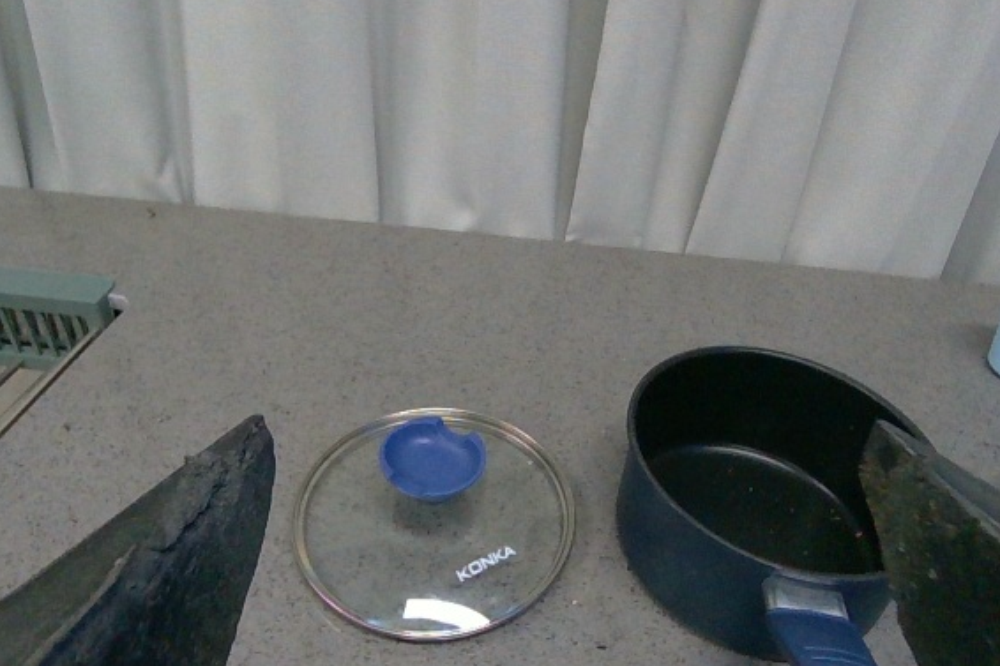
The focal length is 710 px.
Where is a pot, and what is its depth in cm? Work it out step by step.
Location: (742, 518)
Opposite edges: (754, 657), (780, 354)
Size in pixels = sqrt((780 - 754)^2 + (657 - 354)^2) = 304 px
Real size ≈ 17.7 cm
Distance = focal length * real size / size in pixels = 710 * 17.7 / 304 = 41.3 cm
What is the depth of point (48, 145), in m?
0.756
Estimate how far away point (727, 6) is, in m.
0.609
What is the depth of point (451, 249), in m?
0.714
